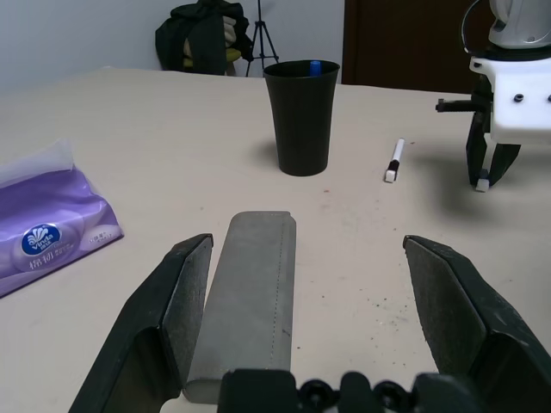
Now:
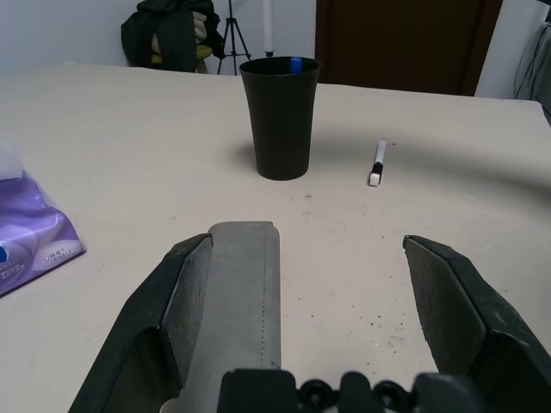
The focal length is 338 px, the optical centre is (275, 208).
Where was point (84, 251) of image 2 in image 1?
[122, 236]
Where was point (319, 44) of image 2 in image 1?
[348, 46]
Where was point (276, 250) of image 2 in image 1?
[292, 237]
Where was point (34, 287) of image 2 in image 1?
[81, 265]
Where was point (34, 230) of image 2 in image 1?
[82, 214]
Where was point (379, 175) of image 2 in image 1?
[395, 172]
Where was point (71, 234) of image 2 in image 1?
[112, 220]
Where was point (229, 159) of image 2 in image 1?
[253, 157]
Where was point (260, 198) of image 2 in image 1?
[280, 192]
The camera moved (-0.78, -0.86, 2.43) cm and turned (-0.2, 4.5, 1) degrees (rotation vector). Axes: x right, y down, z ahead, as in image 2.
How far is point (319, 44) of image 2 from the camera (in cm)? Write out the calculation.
Same point in image 1: (348, 46)
Lens distortion: small
With the camera's turn undone = (348, 46) rotated by (0.2, -4.5, -1) degrees = (318, 46)
Shift in y = 46 - 44 = 2 px, too small to triangulate
Estimated depth ≈ 208.5 cm
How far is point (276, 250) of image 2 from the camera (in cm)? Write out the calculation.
Same point in image 1: (292, 237)
Lens distortion: small
With the camera's turn undone = (292, 237) rotated by (0.2, -4.5, -1) degrees = (266, 236)
Shift in y = 236 - 250 = -14 px
Pixels from centre = 236 - 208 = 28 px
Depth = (focal length × move down - pixels from centre × move ahead) / shift = (338 × (-0.86) - 28 × 2.43) / (-14) = (-290.68 - 68.04) / (-14) = -358.72 / (-14) = 25.6 cm
